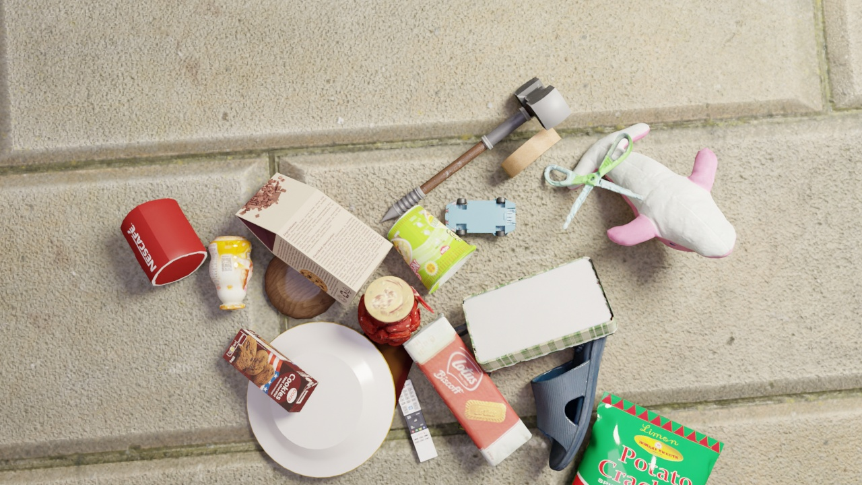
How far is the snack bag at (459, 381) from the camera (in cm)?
91.5
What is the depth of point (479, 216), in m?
0.94
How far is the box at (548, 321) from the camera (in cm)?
89.7
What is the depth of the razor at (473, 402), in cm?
94.7
